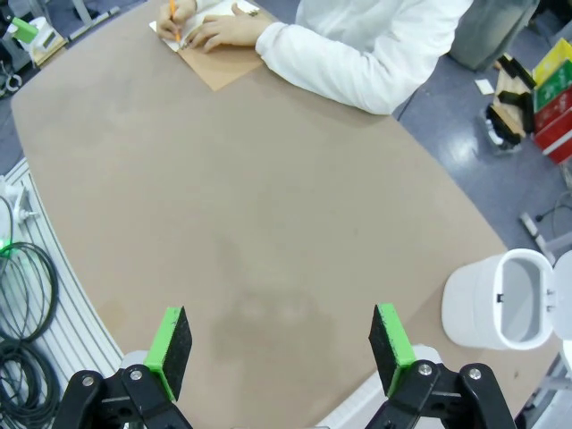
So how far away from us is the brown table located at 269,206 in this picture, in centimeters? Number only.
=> 48.7
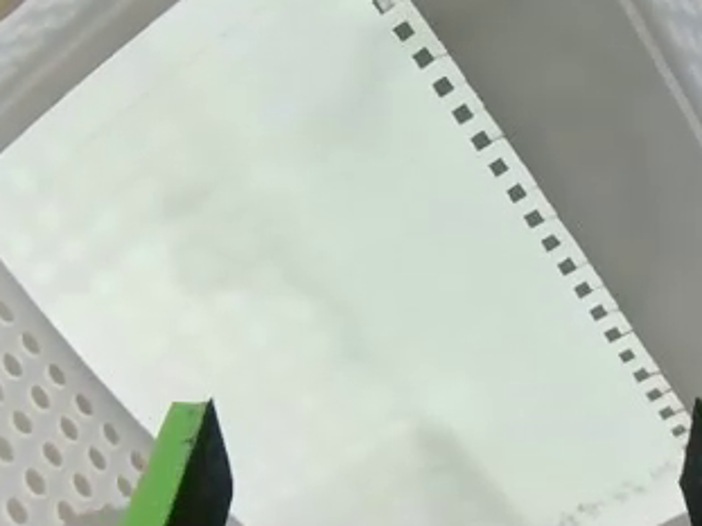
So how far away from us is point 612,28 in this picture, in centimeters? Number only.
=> 18.6
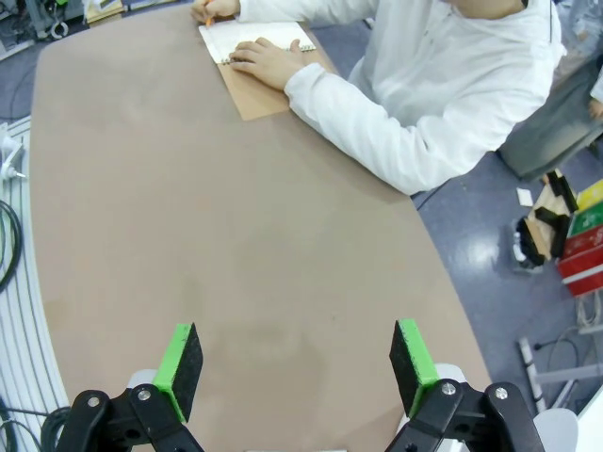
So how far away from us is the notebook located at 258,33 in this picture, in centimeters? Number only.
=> 61.4
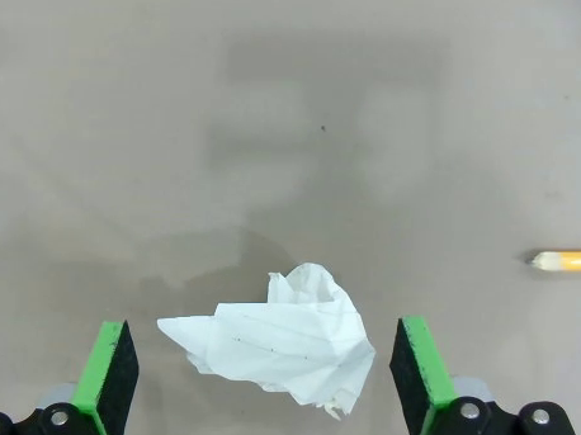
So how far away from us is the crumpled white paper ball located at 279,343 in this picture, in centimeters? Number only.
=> 12.5
